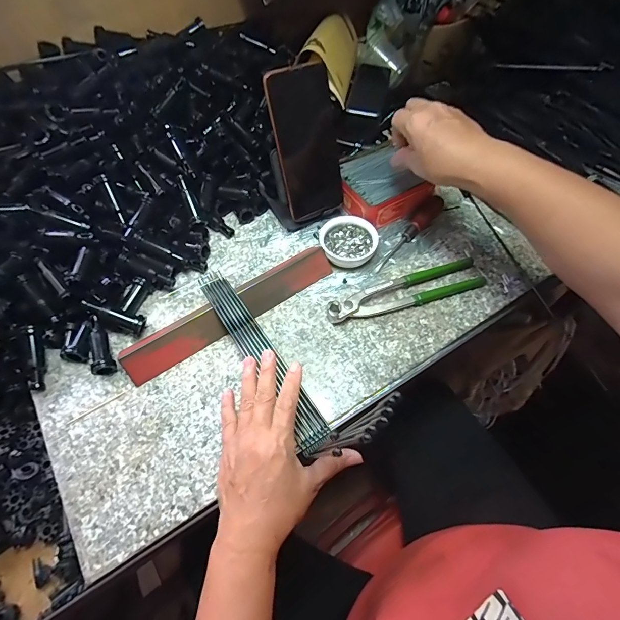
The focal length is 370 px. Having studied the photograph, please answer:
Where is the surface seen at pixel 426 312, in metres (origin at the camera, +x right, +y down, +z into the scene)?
(0.141, 0.004, 0.449)

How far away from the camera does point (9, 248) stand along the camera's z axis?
43.1 centimetres

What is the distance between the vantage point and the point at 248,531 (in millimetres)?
288

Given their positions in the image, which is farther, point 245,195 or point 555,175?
point 245,195

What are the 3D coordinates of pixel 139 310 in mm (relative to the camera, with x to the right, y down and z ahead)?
(-205, 1, 452)

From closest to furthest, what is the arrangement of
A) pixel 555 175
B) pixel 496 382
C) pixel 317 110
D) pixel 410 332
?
1. pixel 555 175
2. pixel 410 332
3. pixel 317 110
4. pixel 496 382

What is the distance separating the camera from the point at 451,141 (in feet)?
1.23

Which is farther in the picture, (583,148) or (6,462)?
(583,148)

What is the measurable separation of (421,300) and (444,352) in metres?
0.07

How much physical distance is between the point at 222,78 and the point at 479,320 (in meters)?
0.50

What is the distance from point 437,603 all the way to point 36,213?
1.850ft

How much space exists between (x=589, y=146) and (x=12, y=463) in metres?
0.79

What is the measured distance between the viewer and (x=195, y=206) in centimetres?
49.1

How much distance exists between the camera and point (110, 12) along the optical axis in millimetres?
525

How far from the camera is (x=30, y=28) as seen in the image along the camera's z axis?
50.2 centimetres

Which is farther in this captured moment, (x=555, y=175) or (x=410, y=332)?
(x=410, y=332)

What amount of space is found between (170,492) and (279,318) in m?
0.21

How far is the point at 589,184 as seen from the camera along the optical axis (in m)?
0.32

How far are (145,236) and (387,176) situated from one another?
325 millimetres

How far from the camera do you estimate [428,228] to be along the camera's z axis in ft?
1.70

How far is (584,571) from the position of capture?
22.6 centimetres

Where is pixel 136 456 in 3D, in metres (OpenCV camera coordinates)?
(-0.170, 0.144, 0.366)

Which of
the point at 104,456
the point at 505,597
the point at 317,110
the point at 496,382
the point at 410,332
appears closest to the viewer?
the point at 505,597
